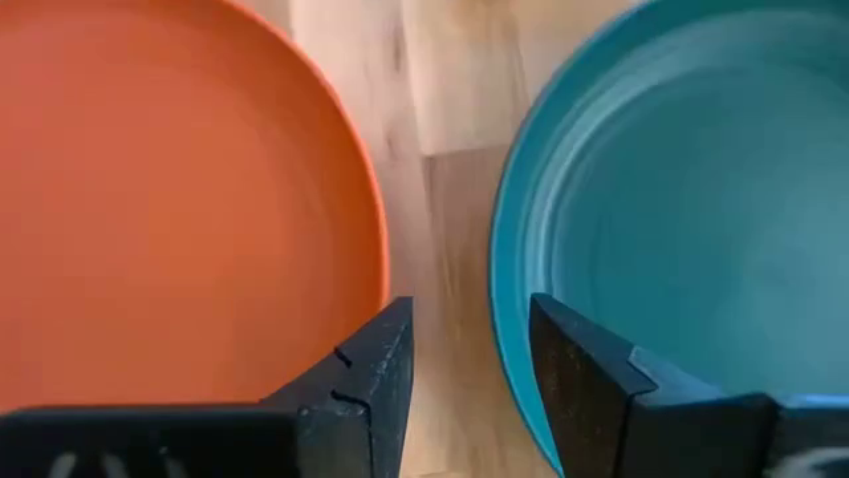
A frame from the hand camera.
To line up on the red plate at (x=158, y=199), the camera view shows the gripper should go up.
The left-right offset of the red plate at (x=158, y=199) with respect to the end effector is four inches left.
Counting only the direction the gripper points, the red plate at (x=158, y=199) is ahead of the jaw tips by two inches.
